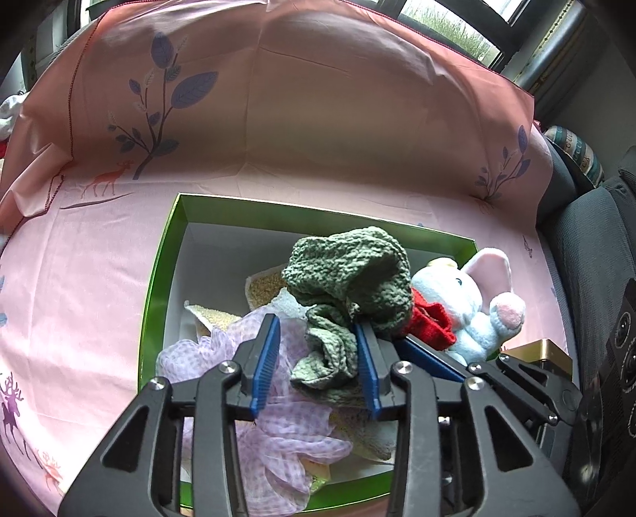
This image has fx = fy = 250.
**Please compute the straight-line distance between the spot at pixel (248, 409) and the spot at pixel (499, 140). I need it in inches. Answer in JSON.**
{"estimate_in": 20.0}

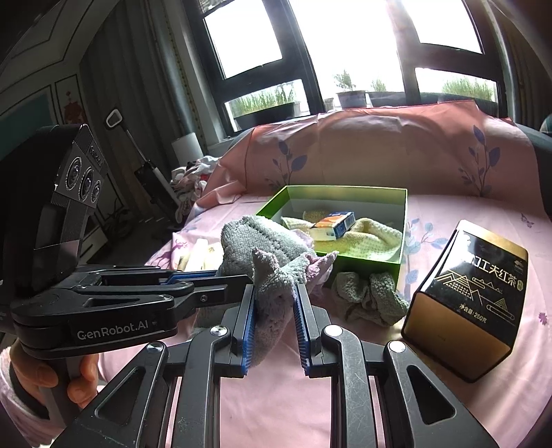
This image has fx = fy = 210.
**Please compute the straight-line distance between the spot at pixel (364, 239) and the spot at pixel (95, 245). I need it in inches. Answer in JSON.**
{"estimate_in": 90.8}

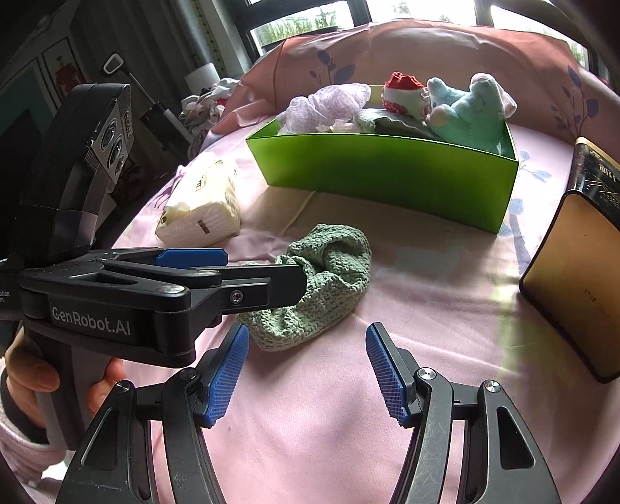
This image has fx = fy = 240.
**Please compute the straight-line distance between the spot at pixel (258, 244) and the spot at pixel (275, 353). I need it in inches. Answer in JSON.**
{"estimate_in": 4.3}

